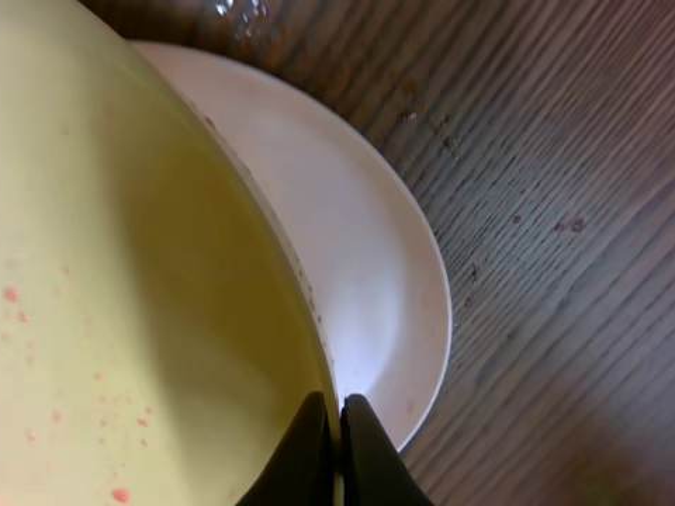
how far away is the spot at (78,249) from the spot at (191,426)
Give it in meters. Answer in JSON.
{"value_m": 0.056}
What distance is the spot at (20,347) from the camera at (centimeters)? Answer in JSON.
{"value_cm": 12.7}
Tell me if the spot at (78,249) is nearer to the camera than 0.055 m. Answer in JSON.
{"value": false}
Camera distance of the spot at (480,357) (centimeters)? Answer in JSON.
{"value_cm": 18.2}
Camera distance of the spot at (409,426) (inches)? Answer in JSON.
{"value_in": 7.0}
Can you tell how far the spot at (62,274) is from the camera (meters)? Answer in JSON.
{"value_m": 0.116}
